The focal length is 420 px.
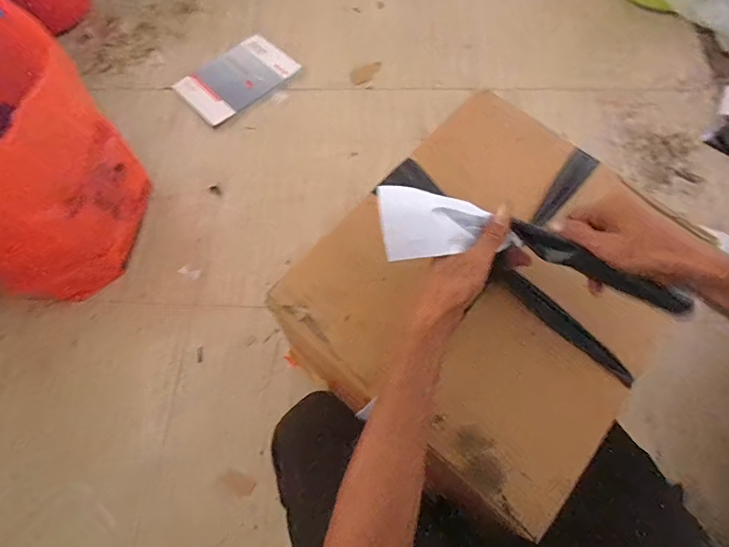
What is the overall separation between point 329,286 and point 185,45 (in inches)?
40.36

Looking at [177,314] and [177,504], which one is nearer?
[177,504]

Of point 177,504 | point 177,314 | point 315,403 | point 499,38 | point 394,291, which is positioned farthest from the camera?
point 499,38

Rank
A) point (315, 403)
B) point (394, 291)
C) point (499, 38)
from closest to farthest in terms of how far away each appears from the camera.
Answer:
point (394, 291) → point (315, 403) → point (499, 38)

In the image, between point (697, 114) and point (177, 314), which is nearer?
point (177, 314)

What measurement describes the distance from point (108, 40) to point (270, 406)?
3.662 feet

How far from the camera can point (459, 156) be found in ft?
1.82

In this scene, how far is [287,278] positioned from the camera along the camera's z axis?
47.9cm

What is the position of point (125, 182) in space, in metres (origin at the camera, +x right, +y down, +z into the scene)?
(-0.474, -0.181, 0.839)

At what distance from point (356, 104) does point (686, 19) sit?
2.725 ft

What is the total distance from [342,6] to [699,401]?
1.24 metres

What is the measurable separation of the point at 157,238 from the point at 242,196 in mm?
204

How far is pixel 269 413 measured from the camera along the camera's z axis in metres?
0.77

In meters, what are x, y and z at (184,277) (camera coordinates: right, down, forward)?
(-0.376, 0.009, 0.878)

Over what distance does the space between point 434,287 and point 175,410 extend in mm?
616

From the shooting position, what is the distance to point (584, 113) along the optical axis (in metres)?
0.99

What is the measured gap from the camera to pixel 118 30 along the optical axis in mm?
1186

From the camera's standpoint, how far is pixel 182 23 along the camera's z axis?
1.18 meters

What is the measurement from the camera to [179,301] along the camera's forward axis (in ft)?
2.81

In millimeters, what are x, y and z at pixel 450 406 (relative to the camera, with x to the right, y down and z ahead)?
(89, 138, 437)

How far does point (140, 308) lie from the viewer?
856mm

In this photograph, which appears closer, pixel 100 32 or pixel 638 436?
pixel 638 436

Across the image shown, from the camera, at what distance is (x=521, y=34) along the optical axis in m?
1.11
